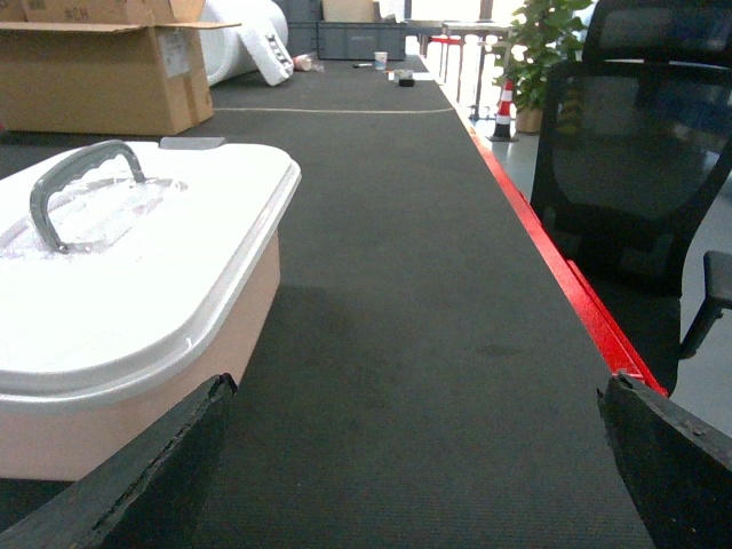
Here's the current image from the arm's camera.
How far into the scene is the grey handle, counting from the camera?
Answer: That's 32.7 cm.
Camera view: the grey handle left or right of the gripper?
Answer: left
